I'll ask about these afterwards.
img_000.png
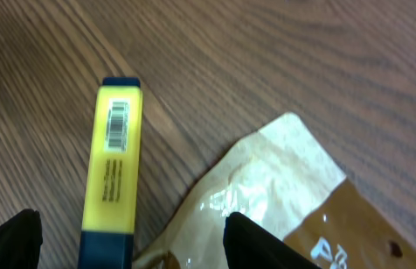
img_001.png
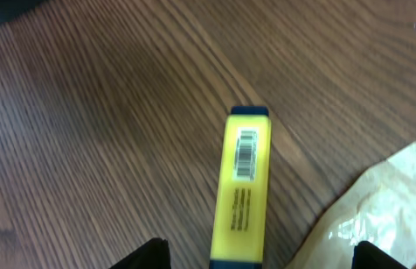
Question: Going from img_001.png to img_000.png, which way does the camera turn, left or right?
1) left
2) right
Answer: 2) right

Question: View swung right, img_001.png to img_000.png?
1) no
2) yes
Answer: 2) yes

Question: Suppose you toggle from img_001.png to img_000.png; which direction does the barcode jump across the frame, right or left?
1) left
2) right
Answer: 1) left

